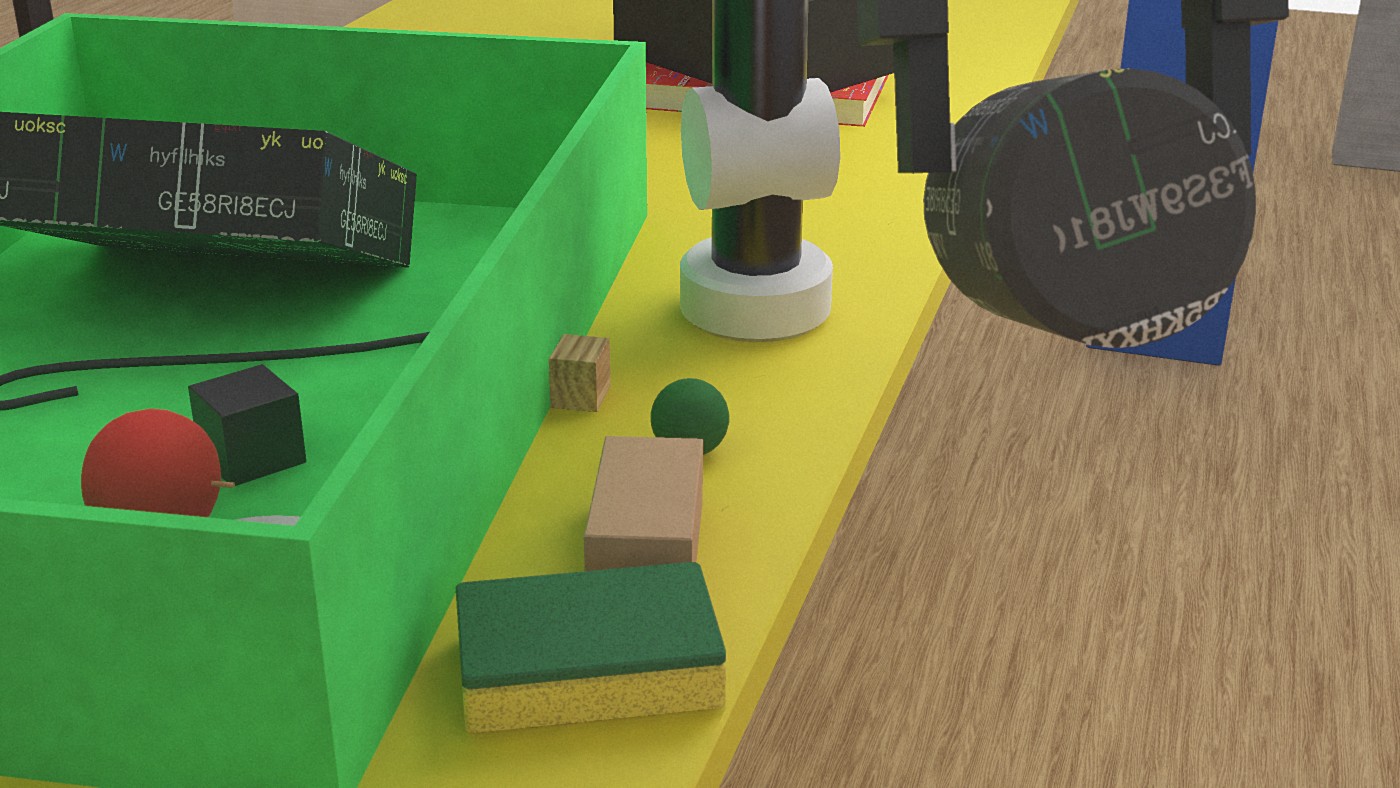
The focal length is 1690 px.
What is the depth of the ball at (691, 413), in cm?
83.4
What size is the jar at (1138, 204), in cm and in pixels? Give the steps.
Real size ≈ 11.7 cm
Endpoints: (929, 238), (1254, 186)
Size in pixels = √((1254 - 929)² + (238 - 186)²) = 329 px
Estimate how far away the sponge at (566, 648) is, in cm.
66.4
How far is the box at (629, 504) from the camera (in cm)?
75.3
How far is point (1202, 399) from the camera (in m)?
2.79
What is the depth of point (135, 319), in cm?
99.0
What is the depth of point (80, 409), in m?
0.89
